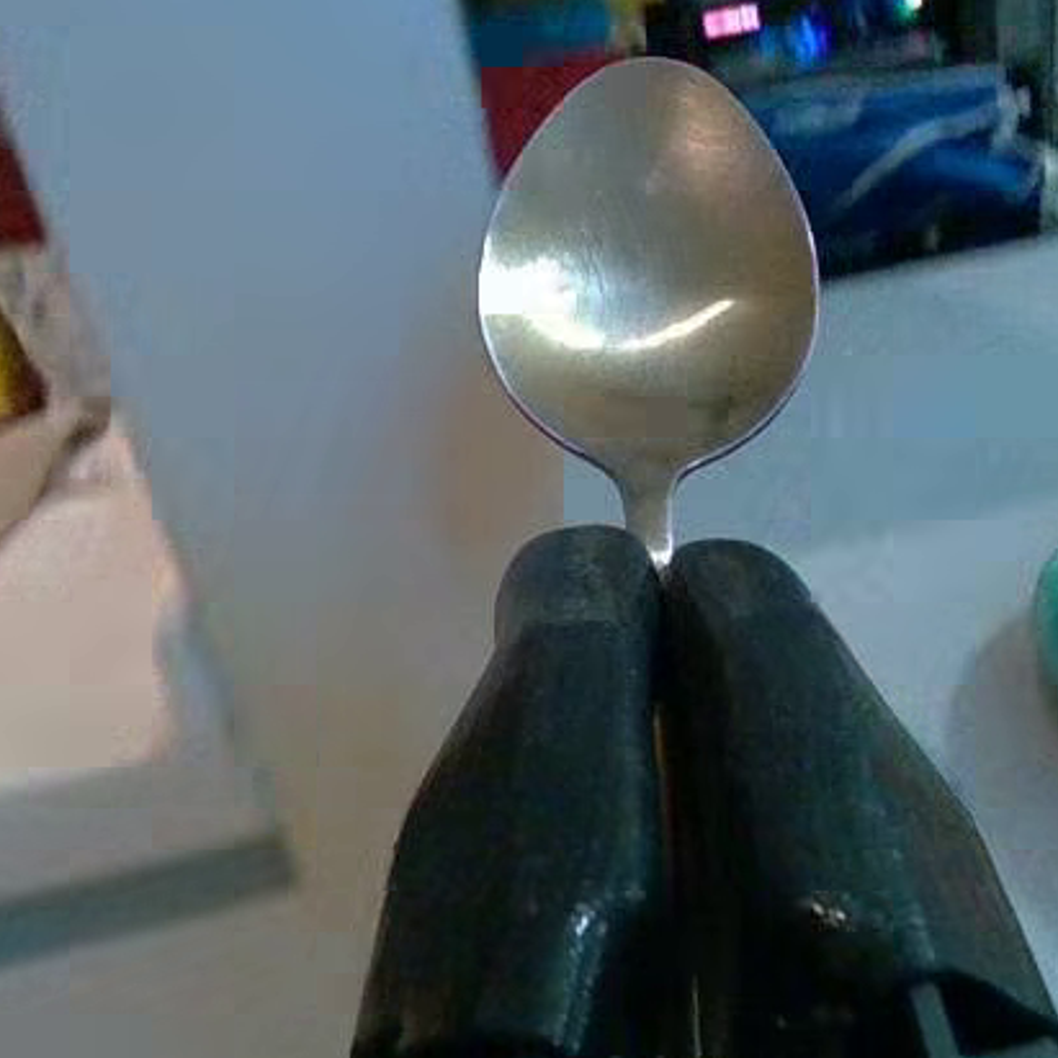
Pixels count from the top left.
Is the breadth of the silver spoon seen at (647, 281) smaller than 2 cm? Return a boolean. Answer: false
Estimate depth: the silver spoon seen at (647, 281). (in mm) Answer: Roughly 131 mm.
